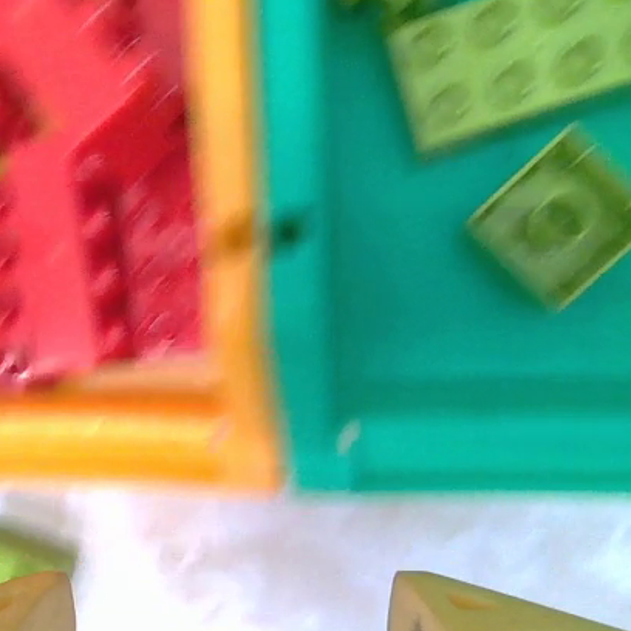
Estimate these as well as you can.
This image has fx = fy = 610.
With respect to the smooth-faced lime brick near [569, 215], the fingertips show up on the left side of the frame.
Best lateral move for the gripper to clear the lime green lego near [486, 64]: left.
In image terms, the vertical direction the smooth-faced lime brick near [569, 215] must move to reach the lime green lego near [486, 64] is up.
